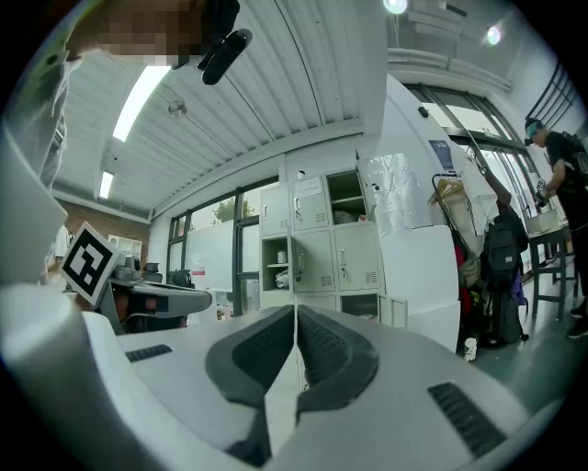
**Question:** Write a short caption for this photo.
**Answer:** A fisheye view past a gripper's dark jaws towards a bank of pale lockers in a workshop-like room.

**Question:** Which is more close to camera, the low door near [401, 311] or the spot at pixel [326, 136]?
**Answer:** The low door near [401, 311] is the nearer one.

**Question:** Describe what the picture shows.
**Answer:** A wide-angle gripper camera looks across a bright room with pale lockers, some of them open, bags hanging on the right, a person in dark clothes standing by a stool or small table, and a black-and-white square marker on the left.

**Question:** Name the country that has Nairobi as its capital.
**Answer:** Nairobi is the capital of Kenya.

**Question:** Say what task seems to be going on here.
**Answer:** The gripper is pointed towards the lockers with nothing clearly held in its jaws, so the exact task isn't clear.

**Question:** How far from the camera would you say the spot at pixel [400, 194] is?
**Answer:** The camera is 885 mm from the spot at pixel [400, 194].

